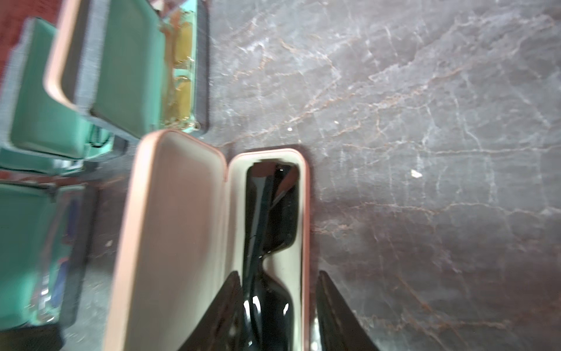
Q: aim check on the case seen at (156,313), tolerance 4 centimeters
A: no
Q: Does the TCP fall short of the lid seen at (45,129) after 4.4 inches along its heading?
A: yes
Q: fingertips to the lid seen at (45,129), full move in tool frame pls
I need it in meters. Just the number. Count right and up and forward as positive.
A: (-0.285, 0.024, 0.172)
